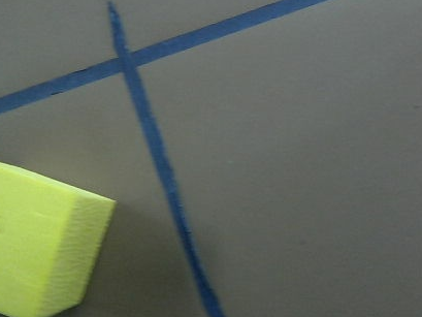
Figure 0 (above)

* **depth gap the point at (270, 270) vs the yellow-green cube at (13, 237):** 4.6 centimetres
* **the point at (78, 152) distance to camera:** 28.9 centimetres
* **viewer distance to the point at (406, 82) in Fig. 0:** 27.8 centimetres
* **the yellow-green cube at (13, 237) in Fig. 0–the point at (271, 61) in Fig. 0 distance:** 16.7 centimetres
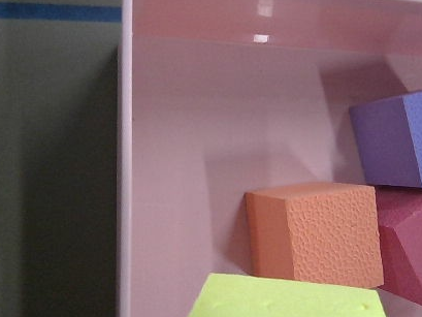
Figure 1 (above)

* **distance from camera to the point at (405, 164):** 30.9 centimetres
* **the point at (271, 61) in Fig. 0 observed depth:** 28.6 centimetres
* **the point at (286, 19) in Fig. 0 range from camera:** 28.9 centimetres
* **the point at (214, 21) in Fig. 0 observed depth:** 29.2 centimetres
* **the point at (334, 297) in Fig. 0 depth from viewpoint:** 26.7 centimetres
